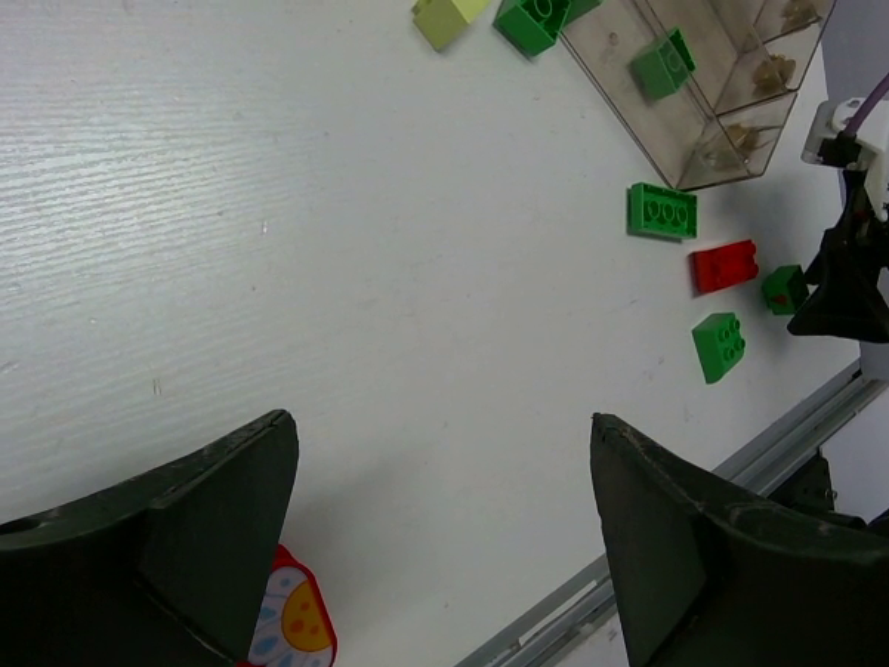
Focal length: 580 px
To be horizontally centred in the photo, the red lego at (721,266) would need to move left.
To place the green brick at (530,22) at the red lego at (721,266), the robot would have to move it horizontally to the right in the image.
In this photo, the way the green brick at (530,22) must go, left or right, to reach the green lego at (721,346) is right.
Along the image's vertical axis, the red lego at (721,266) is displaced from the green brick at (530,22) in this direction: down.
